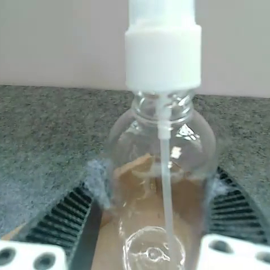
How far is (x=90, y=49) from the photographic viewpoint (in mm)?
296

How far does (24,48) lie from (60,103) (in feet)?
0.277

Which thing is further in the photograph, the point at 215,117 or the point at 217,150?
the point at 215,117

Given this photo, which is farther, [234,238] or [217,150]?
[217,150]

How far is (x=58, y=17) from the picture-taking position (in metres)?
0.278

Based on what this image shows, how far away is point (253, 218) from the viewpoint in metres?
0.090

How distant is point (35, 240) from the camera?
84mm

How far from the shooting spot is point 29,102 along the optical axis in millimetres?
307

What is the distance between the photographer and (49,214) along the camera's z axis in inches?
3.75

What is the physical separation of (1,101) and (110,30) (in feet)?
0.535

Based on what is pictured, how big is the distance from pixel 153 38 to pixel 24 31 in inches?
10.96

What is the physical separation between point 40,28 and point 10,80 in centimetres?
9.7

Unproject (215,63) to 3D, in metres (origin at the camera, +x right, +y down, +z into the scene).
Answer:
(0.086, -0.078, 0.282)

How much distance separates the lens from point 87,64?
31.0cm

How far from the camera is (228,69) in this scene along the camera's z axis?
0.931 ft

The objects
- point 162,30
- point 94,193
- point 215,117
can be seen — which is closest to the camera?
point 162,30

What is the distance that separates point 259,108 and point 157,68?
0.238 m

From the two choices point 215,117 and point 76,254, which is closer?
point 76,254

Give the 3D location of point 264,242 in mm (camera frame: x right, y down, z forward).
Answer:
(39, 33, 80)

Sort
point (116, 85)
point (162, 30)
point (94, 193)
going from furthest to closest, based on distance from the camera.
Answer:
1. point (116, 85)
2. point (94, 193)
3. point (162, 30)

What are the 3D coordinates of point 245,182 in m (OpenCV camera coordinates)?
(0.085, 0.037, 0.204)

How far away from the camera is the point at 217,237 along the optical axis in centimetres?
8.1
